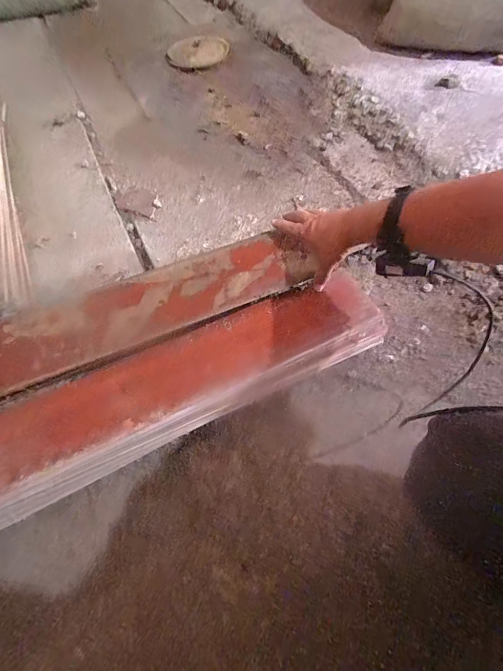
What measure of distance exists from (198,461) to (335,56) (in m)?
1.173

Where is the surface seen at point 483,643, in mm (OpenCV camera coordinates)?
(314, 416, 440)

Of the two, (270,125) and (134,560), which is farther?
(270,125)

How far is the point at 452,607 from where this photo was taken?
1.521 ft

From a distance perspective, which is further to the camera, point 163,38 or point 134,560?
point 163,38

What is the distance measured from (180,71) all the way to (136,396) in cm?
107.6

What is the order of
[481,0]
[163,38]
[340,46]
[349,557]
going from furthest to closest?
[163,38] > [340,46] > [481,0] > [349,557]

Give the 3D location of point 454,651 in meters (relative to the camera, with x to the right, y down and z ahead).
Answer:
(0.274, 0.427, 0.439)

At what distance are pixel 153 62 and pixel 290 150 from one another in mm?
615

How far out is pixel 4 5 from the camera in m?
1.256

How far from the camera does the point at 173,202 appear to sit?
0.764 metres

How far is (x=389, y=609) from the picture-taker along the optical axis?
47.1cm

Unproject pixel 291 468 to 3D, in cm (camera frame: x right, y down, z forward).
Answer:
(7.1, 23.5, 57.2)

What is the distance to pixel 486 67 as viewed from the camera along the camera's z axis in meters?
0.851

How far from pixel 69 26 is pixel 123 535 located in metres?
1.865

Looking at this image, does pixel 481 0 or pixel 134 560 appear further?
pixel 481 0

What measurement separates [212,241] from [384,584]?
678 mm

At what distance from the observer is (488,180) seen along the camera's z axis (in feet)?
1.070

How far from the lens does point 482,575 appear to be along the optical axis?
0.471 metres

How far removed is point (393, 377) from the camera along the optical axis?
0.630m

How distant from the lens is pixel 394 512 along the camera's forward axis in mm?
527

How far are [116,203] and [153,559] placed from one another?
72.4 cm

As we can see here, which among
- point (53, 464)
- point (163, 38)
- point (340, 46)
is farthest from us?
point (163, 38)
